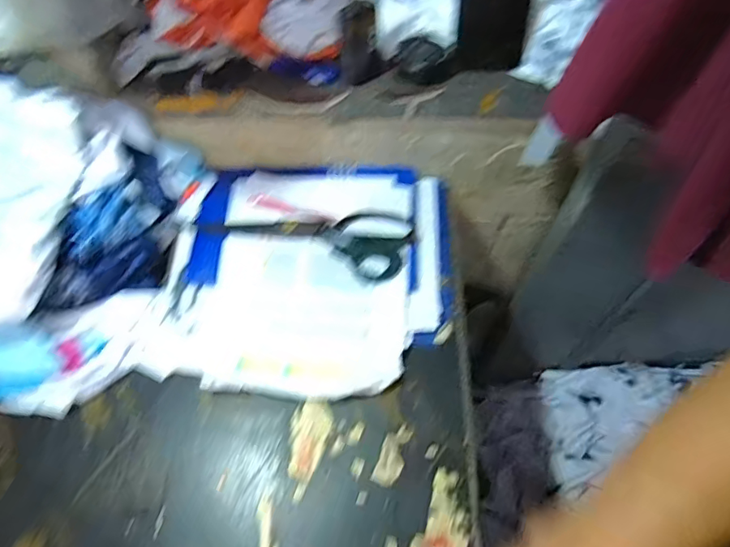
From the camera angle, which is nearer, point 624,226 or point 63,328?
point 63,328

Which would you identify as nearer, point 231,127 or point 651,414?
point 231,127

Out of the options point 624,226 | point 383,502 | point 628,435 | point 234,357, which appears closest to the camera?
point 383,502

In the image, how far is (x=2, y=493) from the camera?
54.0 cm

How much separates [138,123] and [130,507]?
43.2cm

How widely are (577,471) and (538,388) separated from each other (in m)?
0.183

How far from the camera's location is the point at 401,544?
0.512 meters

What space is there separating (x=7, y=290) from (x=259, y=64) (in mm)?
374

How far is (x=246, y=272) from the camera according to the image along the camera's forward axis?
0.632 meters

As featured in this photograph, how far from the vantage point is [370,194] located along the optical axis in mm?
659

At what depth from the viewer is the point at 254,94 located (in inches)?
22.66

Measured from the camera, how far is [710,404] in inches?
13.21

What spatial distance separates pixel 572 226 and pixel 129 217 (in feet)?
1.805

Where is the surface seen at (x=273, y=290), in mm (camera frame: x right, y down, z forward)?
(-113, 20, 624)

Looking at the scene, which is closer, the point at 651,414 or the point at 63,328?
the point at 63,328

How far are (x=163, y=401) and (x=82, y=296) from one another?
15.4cm

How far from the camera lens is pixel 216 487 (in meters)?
0.546

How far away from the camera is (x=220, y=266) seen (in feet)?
2.087

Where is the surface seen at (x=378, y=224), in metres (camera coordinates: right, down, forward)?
(0.015, -0.062, 0.639)

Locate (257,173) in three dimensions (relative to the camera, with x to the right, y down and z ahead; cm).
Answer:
(-14.5, -13.3, 66.8)

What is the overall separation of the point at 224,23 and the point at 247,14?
0.029m

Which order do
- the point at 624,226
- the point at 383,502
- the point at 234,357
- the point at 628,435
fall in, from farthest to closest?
the point at 628,435 → the point at 624,226 → the point at 234,357 → the point at 383,502

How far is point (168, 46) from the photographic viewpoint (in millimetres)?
560
